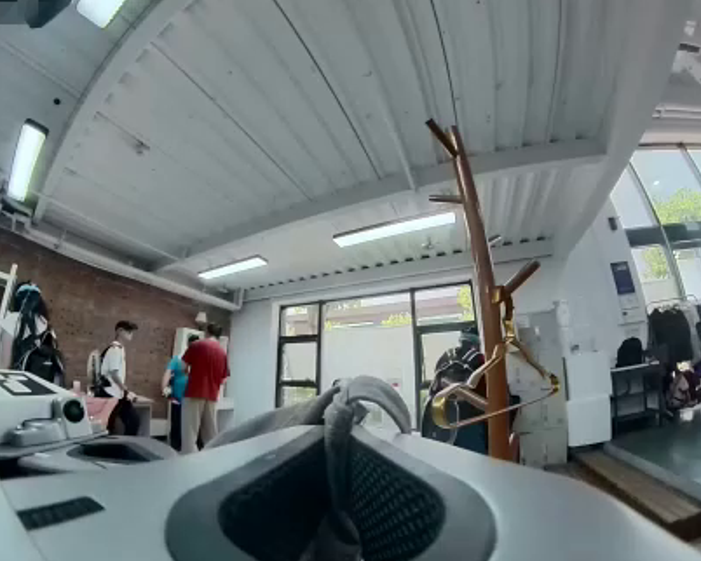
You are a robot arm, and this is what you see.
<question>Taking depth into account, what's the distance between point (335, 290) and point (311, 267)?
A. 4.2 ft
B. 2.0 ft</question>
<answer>B</answer>
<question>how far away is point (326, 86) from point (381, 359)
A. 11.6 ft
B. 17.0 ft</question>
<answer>A</answer>
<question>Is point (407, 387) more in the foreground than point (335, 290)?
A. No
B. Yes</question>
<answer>B</answer>
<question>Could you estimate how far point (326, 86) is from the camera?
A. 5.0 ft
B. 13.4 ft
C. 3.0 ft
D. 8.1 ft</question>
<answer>A</answer>
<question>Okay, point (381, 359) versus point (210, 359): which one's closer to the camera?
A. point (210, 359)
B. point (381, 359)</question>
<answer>A</answer>
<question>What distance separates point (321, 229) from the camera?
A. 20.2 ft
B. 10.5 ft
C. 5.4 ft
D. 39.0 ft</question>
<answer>B</answer>
